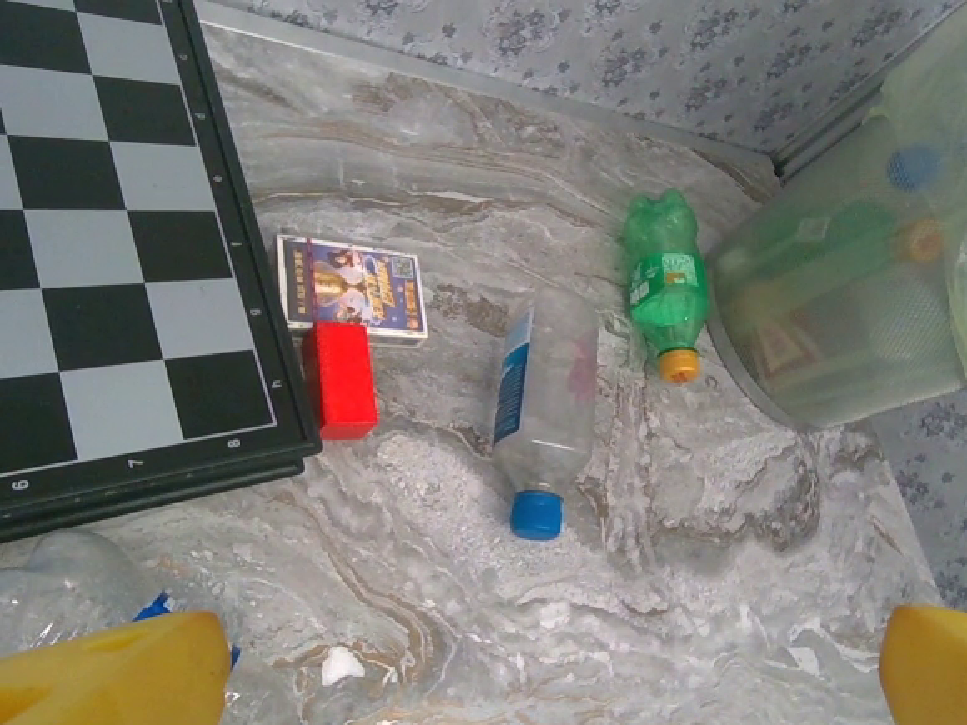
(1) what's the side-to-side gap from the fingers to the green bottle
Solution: Right by 3.5 inches.
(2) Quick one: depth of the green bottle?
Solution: 19.7 inches.
